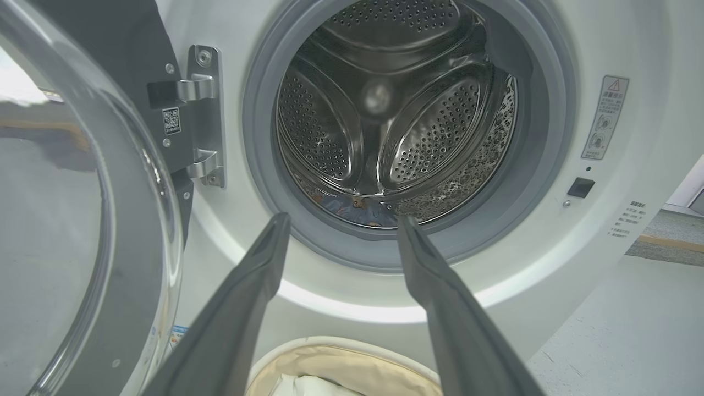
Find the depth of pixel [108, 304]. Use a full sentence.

In camera coordinates, pixel [108, 304] has a depth of 17.5 cm.

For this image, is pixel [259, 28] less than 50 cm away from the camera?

yes

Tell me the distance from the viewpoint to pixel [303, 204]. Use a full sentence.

The camera is separated from pixel [303, 204] by 35.3 cm.

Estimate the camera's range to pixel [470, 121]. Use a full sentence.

Pixel [470, 121] lies at roughly 60.2 cm from the camera.

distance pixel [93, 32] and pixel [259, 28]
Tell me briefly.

Straight-line distance, pixel [93, 32] to pixel [259, 28]: 12.1 cm.

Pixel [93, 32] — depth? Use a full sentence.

Pixel [93, 32] lies at roughly 13.6 cm from the camera.

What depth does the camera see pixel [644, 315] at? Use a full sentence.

Along the camera's viewing axis, pixel [644, 315] is 81.7 cm out.

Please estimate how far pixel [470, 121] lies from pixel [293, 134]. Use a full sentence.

The vector from pixel [470, 121] to pixel [293, 134] has a length of 39.4 cm.

